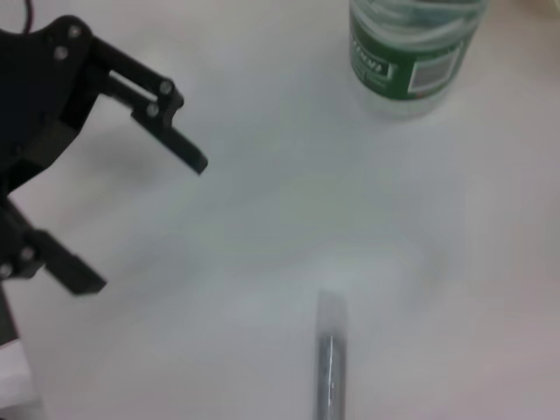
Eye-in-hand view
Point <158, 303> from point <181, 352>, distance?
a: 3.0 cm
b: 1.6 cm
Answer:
a: 3.0 cm
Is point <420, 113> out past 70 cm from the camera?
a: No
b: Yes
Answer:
a: No
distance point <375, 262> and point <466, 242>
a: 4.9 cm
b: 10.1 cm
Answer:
a: 4.9 cm
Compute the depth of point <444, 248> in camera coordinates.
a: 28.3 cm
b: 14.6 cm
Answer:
a: 28.3 cm
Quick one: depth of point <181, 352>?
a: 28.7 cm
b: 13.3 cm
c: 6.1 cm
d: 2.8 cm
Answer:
a: 28.7 cm
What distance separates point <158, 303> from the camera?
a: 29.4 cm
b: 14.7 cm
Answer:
a: 29.4 cm
